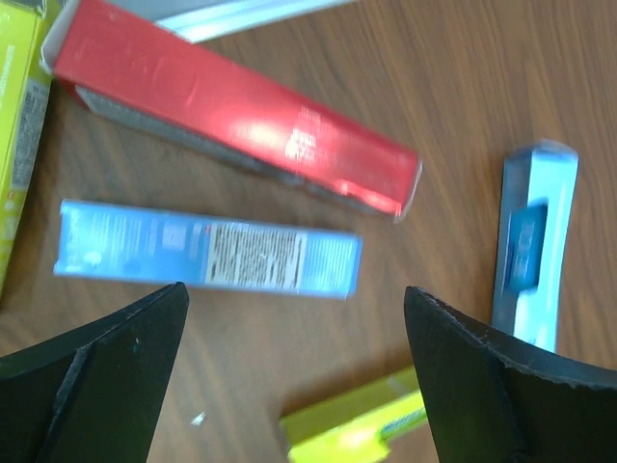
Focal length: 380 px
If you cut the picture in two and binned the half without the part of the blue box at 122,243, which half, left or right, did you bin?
right
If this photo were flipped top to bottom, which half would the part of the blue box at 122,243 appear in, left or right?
left
